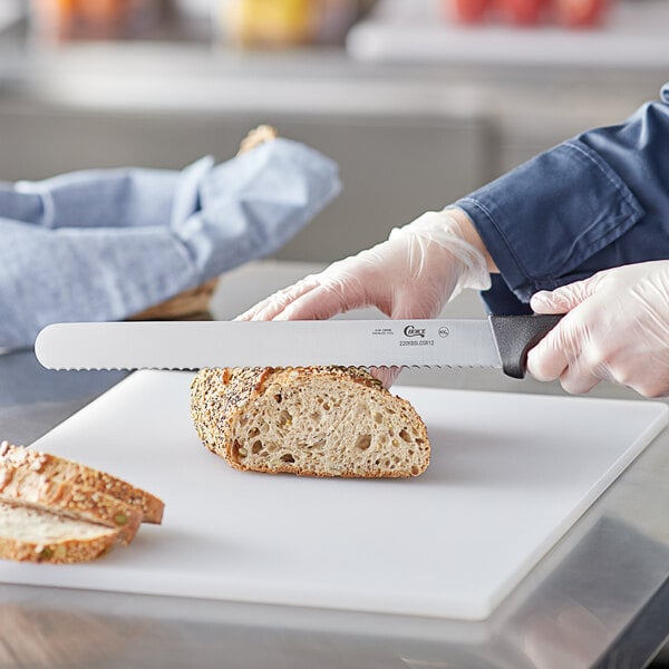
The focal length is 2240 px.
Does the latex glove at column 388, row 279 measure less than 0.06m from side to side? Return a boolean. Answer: False
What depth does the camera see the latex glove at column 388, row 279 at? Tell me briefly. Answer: Maybe 1.58m.
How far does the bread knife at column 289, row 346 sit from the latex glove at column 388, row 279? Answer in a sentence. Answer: That's roughly 0.15m.
